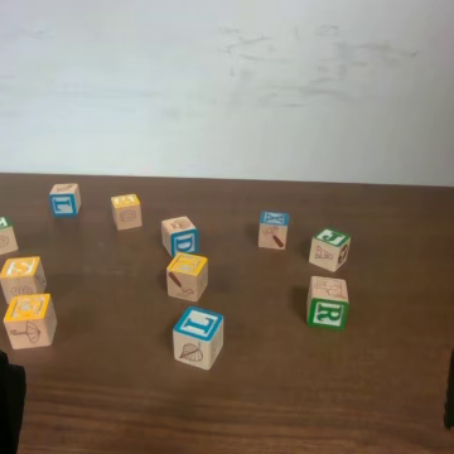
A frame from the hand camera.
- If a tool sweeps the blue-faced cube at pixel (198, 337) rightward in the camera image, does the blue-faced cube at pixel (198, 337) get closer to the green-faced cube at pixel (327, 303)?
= yes
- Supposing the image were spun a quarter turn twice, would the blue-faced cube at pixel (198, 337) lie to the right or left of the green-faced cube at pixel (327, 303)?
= right
